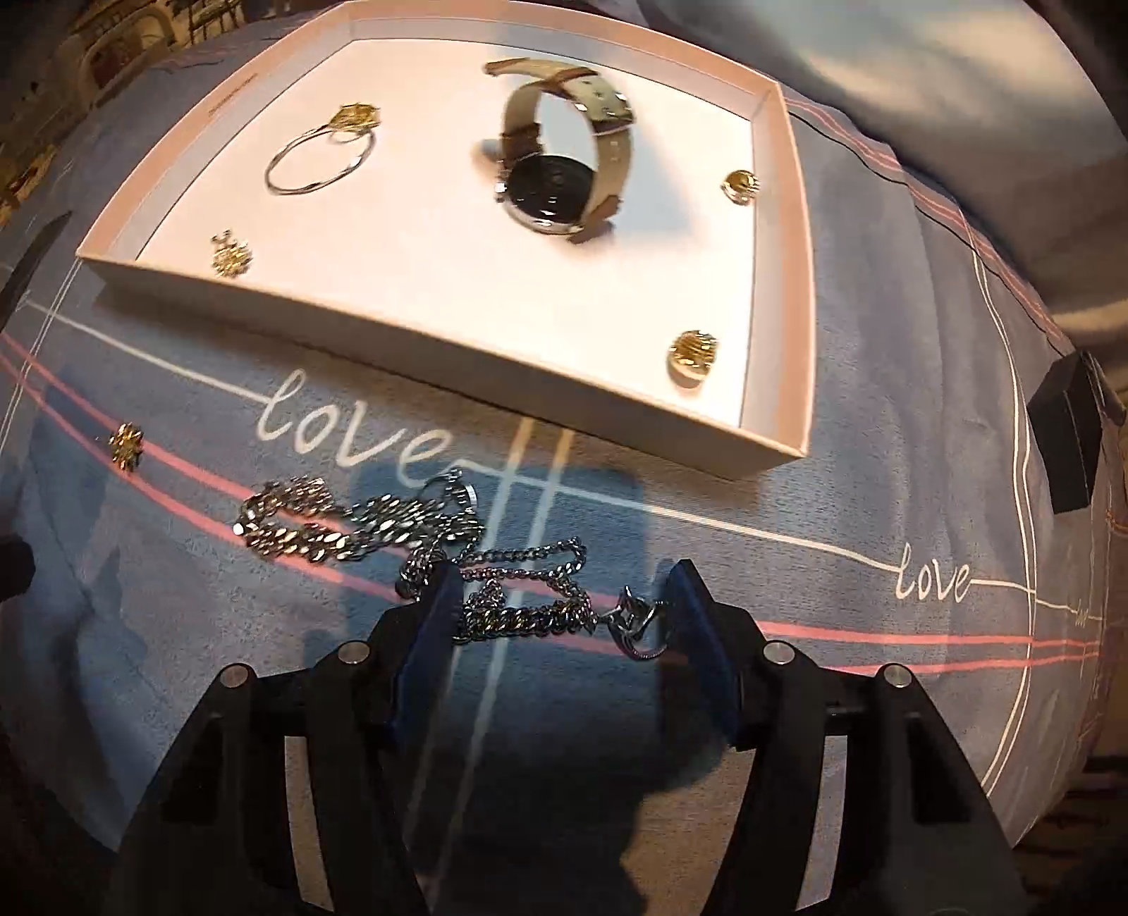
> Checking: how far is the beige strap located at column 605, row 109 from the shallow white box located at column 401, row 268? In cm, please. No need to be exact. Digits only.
9
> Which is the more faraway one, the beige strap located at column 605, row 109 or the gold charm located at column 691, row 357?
gold charm
